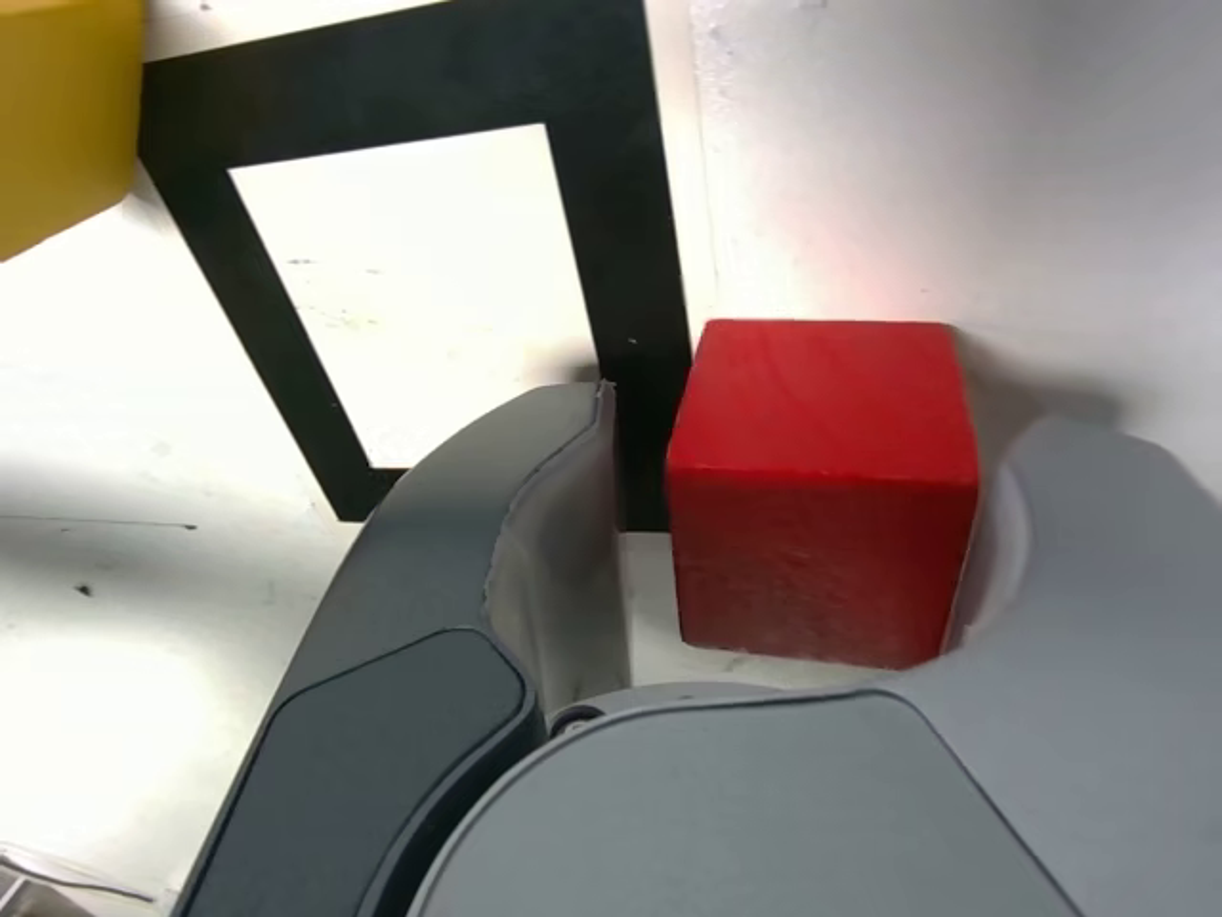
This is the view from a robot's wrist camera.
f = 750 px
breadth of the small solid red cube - 1.5 inches
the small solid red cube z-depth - 3.8 inches
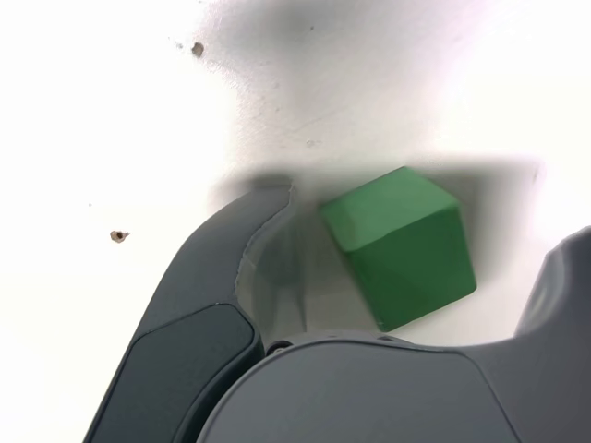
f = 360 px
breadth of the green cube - 1.5 inches
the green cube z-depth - 4.5 inches
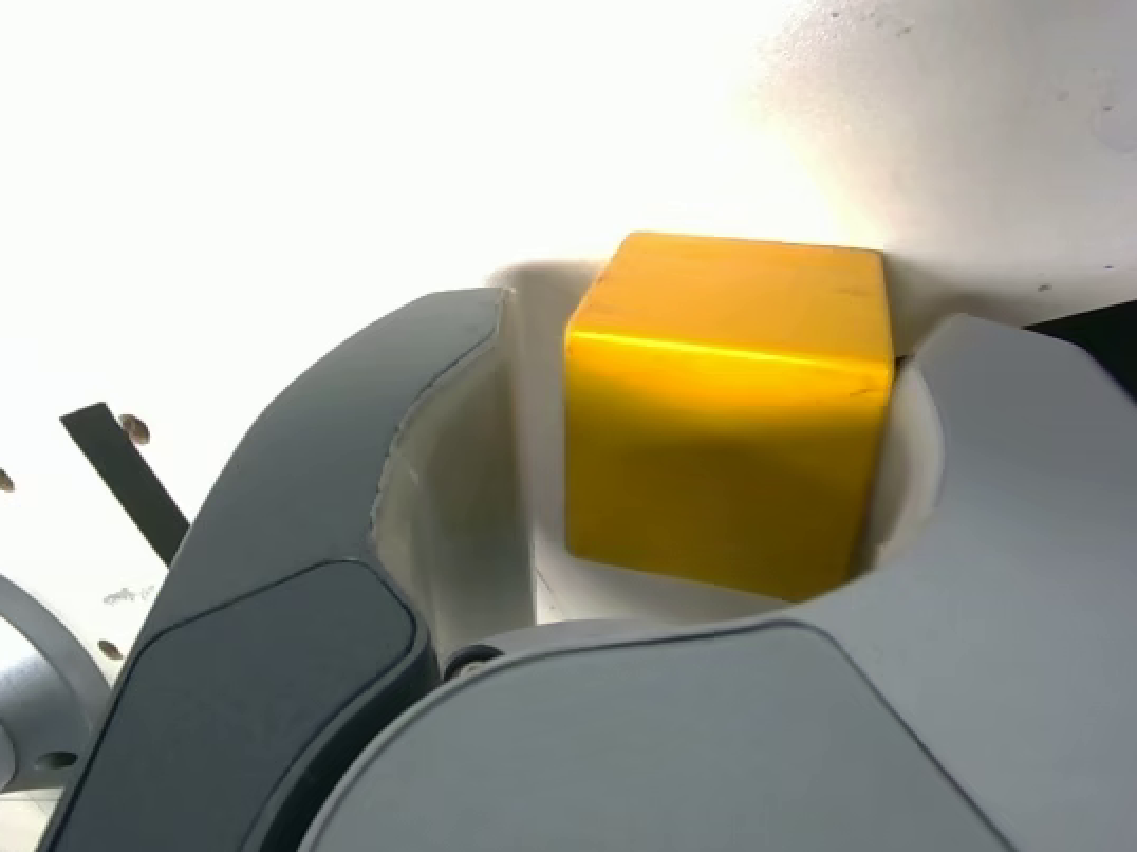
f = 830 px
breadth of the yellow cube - 1.5 inches
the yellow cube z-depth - 4.0 inches
